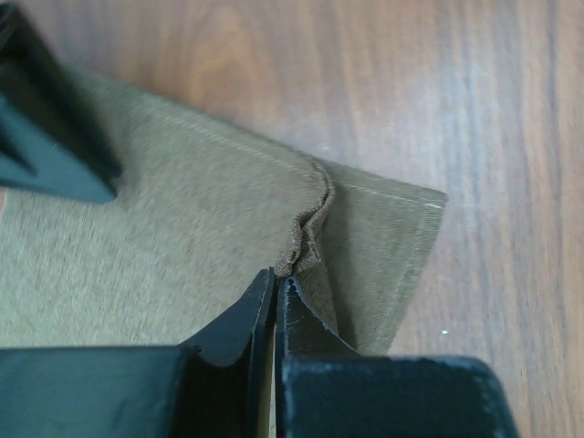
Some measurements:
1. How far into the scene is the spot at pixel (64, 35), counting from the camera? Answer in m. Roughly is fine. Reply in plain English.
From the lens, the spot at pixel (64, 35) is about 0.21 m away.
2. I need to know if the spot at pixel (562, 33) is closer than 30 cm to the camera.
yes
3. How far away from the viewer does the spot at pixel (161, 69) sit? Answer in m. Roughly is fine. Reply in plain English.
Measured from the camera, the spot at pixel (161, 69) is 0.20 m away.
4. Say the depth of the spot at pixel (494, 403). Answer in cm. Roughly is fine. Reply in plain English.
In camera coordinates, the spot at pixel (494, 403) has a depth of 3 cm.
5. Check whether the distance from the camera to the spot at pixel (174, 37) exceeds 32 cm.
no
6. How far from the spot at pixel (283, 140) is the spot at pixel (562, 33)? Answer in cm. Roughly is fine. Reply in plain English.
As the crow flies, the spot at pixel (562, 33) to the spot at pixel (283, 140) is 13 cm.
